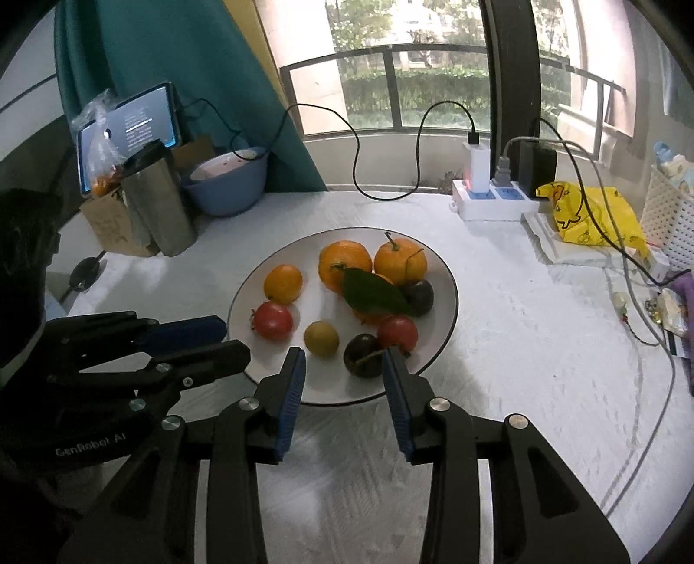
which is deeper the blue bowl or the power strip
The blue bowl.
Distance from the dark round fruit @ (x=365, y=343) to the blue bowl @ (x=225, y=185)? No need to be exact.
306 millimetres.
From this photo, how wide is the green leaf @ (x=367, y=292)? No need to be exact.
23 millimetres.
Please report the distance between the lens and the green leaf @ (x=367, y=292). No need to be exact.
168 millimetres.
